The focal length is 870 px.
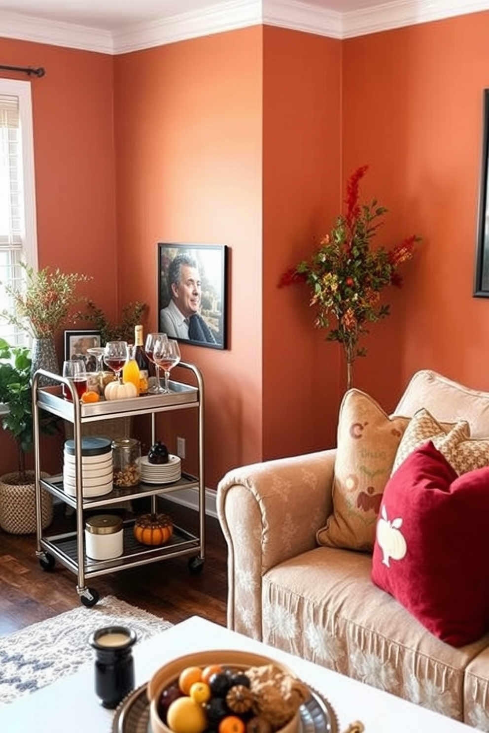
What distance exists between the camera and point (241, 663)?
1.67m

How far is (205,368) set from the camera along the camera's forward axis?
168 inches

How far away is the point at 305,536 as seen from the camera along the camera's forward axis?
8.90 ft

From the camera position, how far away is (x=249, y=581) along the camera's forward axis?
2.67m

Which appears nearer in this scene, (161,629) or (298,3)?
(161,629)

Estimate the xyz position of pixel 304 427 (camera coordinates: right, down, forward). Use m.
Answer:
(0.29, 0.29, 4.20)

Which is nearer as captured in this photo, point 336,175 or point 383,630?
point 383,630

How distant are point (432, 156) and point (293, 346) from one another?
3.43 ft

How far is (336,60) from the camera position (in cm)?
404

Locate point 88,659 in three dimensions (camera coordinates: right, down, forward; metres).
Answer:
(-0.53, 0.99, 2.96)

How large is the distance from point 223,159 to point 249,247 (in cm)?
44

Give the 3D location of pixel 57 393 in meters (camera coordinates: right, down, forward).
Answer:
(-0.78, 0.11, 3.63)

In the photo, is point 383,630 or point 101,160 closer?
point 383,630

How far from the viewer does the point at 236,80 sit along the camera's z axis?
3.90 meters

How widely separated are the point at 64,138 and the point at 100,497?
196 centimetres

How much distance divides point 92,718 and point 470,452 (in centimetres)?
125

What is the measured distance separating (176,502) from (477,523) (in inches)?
103

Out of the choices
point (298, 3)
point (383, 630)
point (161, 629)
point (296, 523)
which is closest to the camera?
point (383, 630)

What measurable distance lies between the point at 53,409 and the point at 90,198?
1482 mm

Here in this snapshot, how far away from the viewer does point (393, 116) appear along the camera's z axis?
3877mm

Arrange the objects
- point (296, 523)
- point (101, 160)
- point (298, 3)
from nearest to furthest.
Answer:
point (296, 523) → point (298, 3) → point (101, 160)

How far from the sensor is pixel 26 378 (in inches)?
159

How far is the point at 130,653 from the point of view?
1815 millimetres
